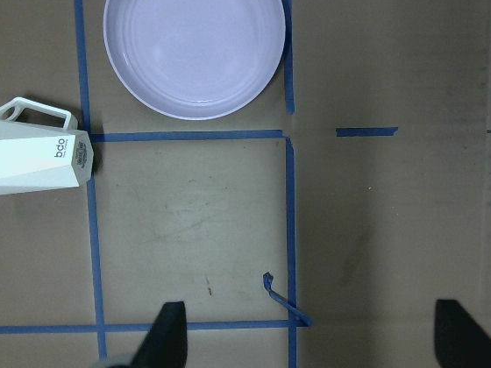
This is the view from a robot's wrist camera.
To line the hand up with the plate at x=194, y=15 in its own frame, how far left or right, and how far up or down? left: 112 mm and up: 189 mm
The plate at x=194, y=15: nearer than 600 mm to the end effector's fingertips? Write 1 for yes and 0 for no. 1
